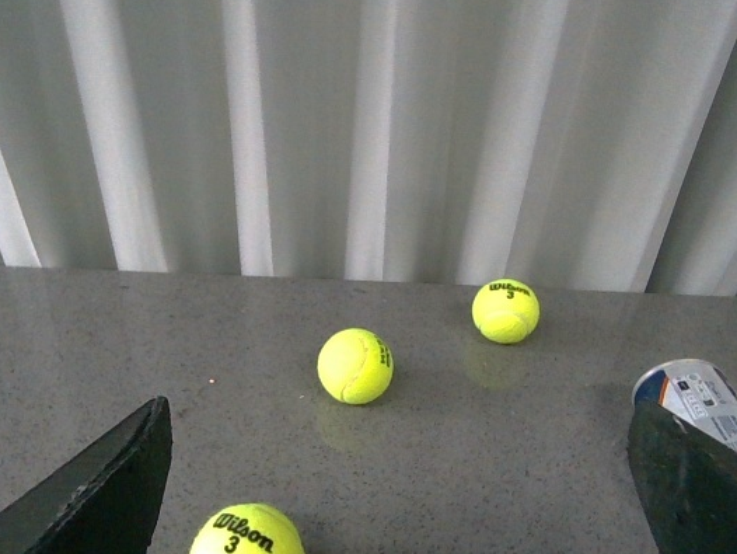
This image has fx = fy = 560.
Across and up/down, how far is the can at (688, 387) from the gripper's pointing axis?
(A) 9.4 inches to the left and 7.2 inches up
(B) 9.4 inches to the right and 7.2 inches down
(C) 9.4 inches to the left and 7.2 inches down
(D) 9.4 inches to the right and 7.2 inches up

B

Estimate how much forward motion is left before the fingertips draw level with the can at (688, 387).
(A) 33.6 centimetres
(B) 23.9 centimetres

B

